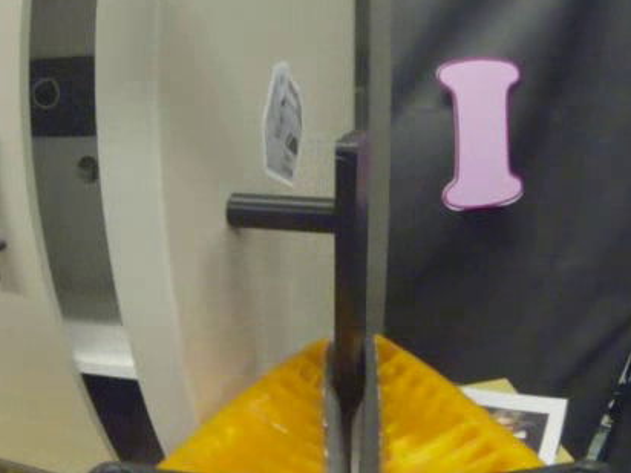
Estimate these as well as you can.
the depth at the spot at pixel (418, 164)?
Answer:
Around 0.57 m
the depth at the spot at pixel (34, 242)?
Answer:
Around 0.24 m
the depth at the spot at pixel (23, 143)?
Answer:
Around 0.22 m
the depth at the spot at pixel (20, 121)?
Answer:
Around 0.21 m
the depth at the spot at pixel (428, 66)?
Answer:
Around 0.53 m
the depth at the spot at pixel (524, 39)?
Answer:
Around 0.53 m
